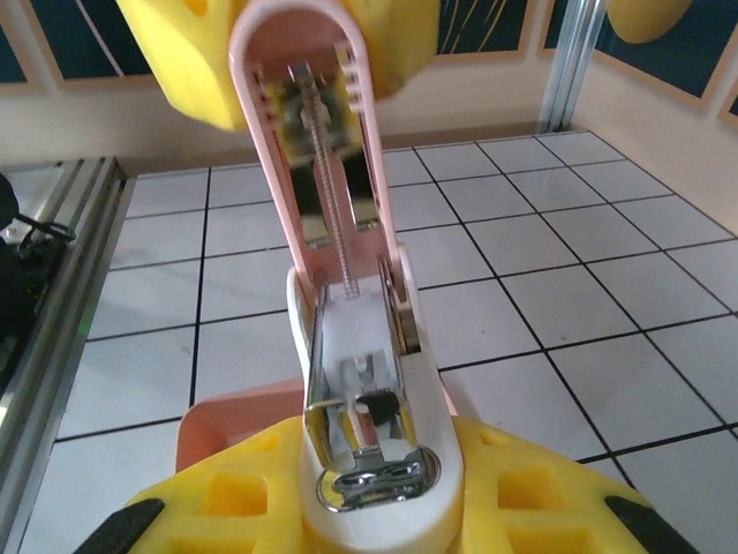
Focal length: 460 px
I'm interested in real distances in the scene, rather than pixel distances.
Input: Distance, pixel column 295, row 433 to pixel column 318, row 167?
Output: around 50 mm
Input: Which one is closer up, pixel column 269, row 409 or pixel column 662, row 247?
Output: pixel column 269, row 409
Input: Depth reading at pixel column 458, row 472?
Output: around 70 mm
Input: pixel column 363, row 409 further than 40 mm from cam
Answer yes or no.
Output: yes
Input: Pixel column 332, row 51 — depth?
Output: around 75 mm
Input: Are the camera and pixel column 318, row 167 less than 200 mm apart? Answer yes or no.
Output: yes
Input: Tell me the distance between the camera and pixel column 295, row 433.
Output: around 86 mm
